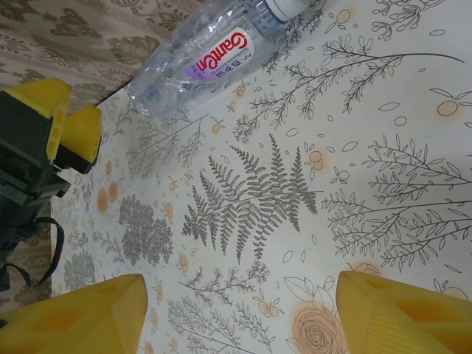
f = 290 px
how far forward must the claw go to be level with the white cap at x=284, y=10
14.8 cm
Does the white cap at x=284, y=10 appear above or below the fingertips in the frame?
above
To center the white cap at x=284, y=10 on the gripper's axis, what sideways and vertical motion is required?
right: 3.0 cm, up: 9.1 cm
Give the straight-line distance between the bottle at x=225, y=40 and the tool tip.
17.8 cm
